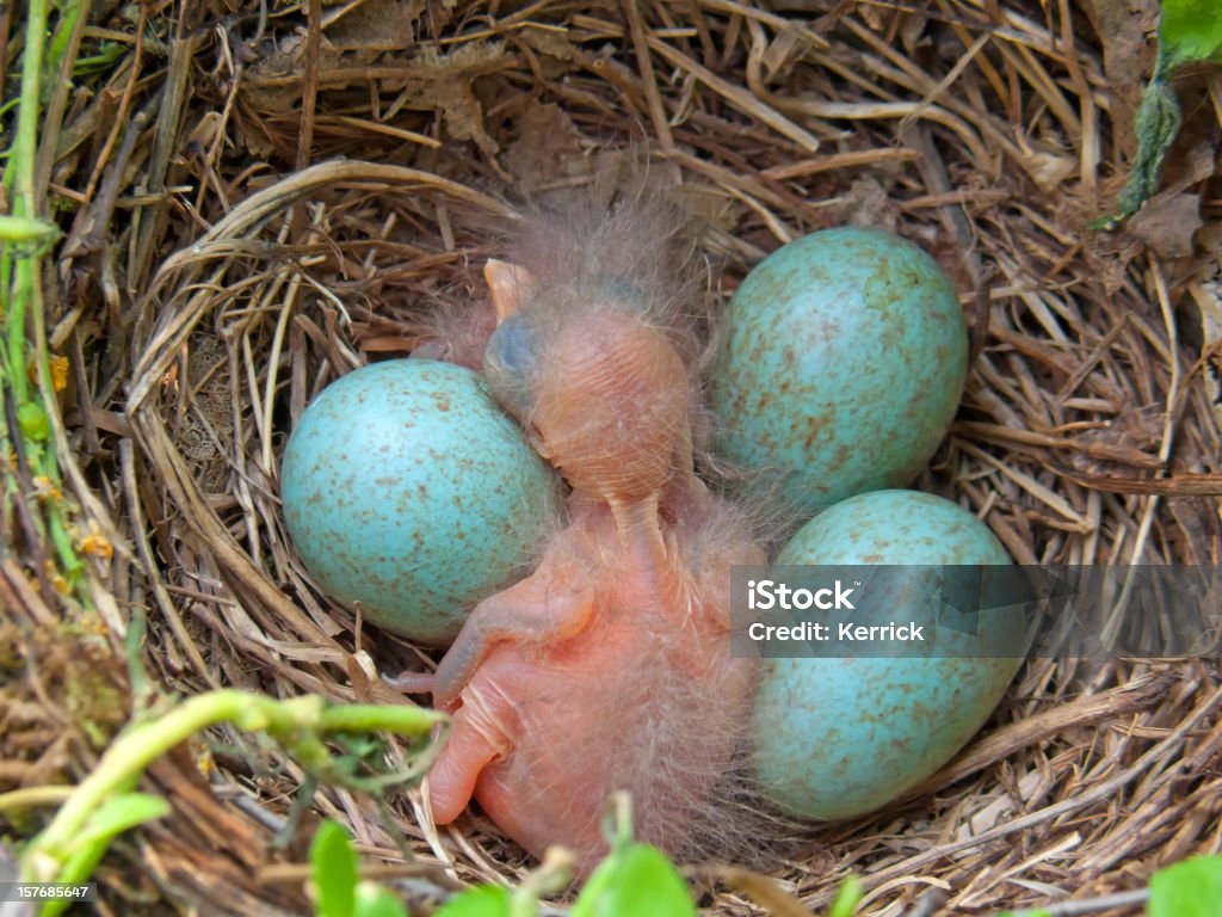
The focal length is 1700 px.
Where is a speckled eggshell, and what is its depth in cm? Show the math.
Position in the image: (877, 699)
Opposite edges: (821, 818), (946, 500)
Apparent span = √((946 - 821)² + (818 - 500)²) = 342 px
Real span ≈ 2.9 cm
Depth = focal length · real span / apparent span = 1700 · 2.9 / 342 = 14.4 cm
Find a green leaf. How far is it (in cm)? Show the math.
Position in the image: (1150, 143)
Opposite edges: (1129, 215), (1166, 82)
Apparent span = √((1166 - 1129)² + (215 - 82)²) = 138 px
Real span ≈ 1.2 cm
Depth = focal length · real span / apparent span = 1700 · 1.2 / 138 = 14.8 cm
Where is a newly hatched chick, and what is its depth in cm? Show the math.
Position in the image: (606, 572)
Opposite edges: (587, 866), (611, 215)
Apparent span = √((611 - 587)² + (866 - 215)²) = 651 px
Real span ≈ 5.9 cm
Depth = focal length · real span / apparent span = 1700 · 5.9 / 651 = 15.4 cm
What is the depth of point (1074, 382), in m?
0.163
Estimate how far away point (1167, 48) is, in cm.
14.7
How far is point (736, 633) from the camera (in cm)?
15.5
